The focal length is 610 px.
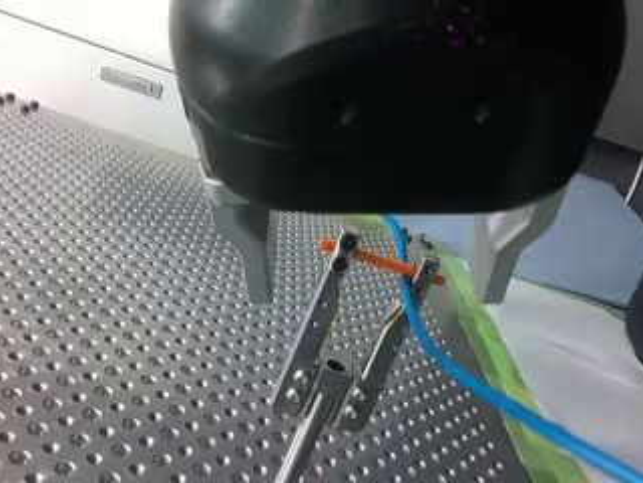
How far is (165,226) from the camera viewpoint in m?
0.57

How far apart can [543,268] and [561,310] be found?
152 millimetres

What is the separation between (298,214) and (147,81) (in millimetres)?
591

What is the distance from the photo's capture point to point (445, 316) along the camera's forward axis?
1.992ft

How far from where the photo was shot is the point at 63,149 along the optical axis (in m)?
0.66

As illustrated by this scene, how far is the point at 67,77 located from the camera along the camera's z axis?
115.5 cm

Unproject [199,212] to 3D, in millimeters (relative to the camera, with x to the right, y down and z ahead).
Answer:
(-126, -30, 633)

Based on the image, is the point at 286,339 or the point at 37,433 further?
the point at 286,339

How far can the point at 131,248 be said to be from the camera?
50.1 cm

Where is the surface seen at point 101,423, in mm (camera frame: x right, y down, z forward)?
(-111, 92, 307)

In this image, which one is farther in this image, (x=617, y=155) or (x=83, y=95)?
(x=617, y=155)

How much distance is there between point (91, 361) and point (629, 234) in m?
1.05

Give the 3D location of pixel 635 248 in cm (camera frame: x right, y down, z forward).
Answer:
(56.0, 1.3, 108.6)

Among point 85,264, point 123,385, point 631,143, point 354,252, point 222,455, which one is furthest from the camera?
point 631,143

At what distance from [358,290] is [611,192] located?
919 mm

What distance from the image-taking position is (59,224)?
0.50m

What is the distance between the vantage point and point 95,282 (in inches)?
16.97

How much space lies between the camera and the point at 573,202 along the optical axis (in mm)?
1182

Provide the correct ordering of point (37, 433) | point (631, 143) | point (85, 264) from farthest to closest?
point (631, 143) > point (85, 264) > point (37, 433)

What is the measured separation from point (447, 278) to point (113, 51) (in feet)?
2.58

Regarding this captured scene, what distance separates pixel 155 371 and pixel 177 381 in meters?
0.01

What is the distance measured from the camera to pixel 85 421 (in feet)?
1.00

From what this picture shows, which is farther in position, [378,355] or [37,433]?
[37,433]
